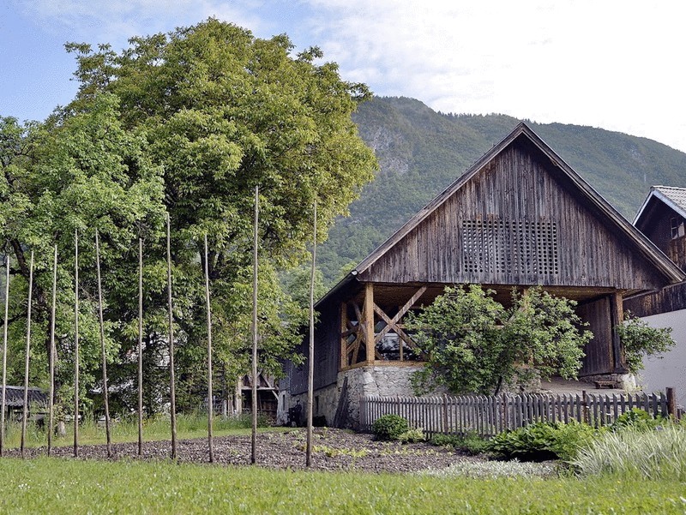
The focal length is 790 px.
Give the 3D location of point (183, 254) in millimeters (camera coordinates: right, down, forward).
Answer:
(-5595, -90, 27734)

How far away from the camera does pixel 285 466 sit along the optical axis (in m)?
13.3

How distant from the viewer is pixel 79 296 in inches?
1024

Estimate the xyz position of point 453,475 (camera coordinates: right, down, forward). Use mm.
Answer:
(1610, 3183, 11586)

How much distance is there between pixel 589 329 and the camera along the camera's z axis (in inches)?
1149

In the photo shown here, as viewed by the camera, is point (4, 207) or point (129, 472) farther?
point (4, 207)

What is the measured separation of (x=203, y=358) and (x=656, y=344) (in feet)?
51.0

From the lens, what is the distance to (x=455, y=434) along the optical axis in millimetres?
19281

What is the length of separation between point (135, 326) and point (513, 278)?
12.5 meters

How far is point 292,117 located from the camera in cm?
2766

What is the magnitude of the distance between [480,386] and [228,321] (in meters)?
9.72

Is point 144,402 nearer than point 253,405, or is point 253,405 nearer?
point 253,405

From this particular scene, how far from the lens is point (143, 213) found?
2480 centimetres

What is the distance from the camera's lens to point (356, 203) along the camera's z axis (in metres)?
77.5

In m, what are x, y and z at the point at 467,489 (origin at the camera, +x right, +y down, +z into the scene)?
(1.41, 2.63, 8.97)

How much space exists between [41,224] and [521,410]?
1478cm

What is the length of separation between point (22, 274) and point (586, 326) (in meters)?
19.7

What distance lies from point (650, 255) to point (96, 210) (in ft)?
59.7

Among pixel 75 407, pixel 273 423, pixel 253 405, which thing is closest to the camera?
pixel 253 405

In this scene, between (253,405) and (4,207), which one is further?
(4,207)

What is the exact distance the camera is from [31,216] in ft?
81.8

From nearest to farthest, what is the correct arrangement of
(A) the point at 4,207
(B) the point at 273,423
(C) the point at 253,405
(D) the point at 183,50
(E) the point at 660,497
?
(E) the point at 660,497, (C) the point at 253,405, (A) the point at 4,207, (D) the point at 183,50, (B) the point at 273,423

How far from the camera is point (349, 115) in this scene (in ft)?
105
